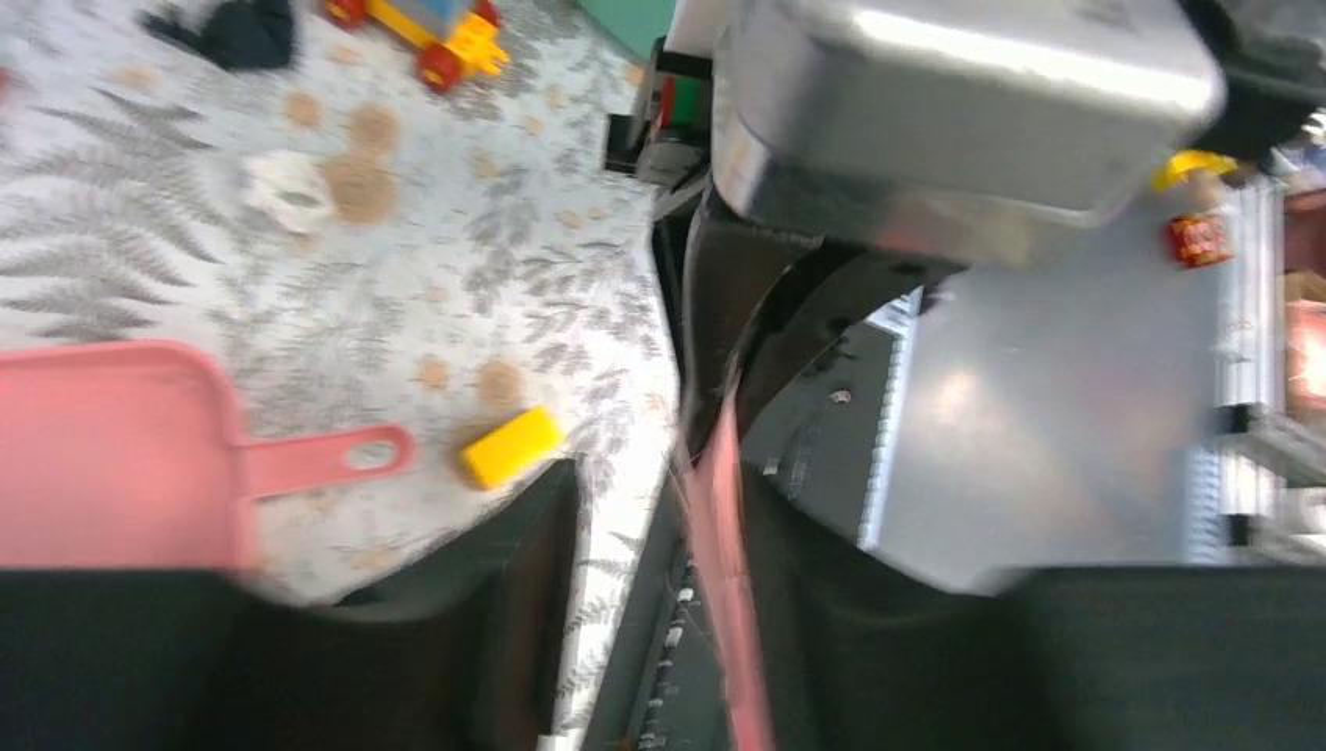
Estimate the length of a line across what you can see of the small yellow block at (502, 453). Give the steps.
True span ≈ 5.1 cm
Opposite edges: (471, 473), (552, 424)
Span in pixels = √((552 − 471)² + (473 − 424)²) = 95 px
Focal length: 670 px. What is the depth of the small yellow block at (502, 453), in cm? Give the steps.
Distance from the camera = focal length × true span ÷ span in pixels = 670 × 5.1 ÷ 95 = 36.0 cm
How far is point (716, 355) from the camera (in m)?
0.165
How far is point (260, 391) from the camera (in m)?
0.353
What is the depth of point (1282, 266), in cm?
75.8
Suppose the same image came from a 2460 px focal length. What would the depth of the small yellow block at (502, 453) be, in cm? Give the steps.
Distance from the camera = focal length × true span ÷ span in pixels = 2460 × 5.1 ÷ 95 = 132.1 cm
